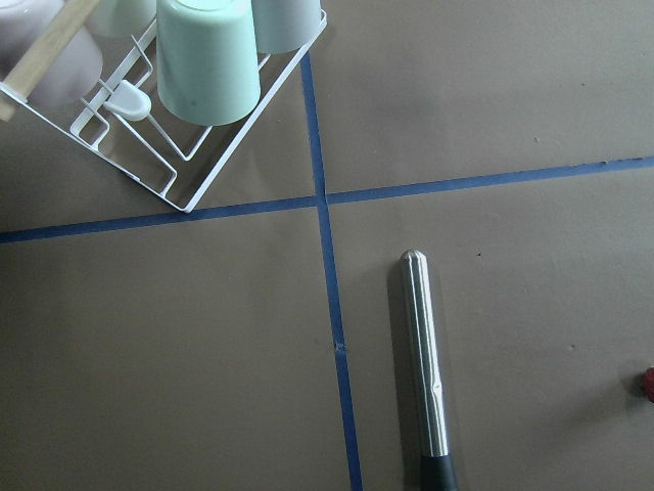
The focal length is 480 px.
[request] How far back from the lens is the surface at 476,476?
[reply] About 16.1 inches.
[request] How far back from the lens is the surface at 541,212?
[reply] About 17.1 inches.
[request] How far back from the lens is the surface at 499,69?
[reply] About 17.6 inches.
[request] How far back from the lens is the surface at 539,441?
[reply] About 16.2 inches.
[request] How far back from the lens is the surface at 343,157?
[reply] About 17.2 inches.
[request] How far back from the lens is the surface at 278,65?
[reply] About 17.5 inches.
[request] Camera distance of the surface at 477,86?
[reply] About 17.5 inches.
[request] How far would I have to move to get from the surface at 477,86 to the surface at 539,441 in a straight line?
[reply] About 12.7 inches.
